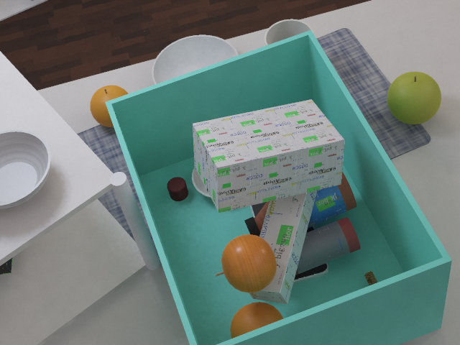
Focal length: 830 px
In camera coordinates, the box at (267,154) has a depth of 38.4in.
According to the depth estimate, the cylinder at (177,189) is 46.9in from the camera.
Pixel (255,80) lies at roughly 46.3in from the camera.
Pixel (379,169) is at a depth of 40.8in.
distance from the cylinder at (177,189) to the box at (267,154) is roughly 9.9in
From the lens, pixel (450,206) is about 45.3in away.
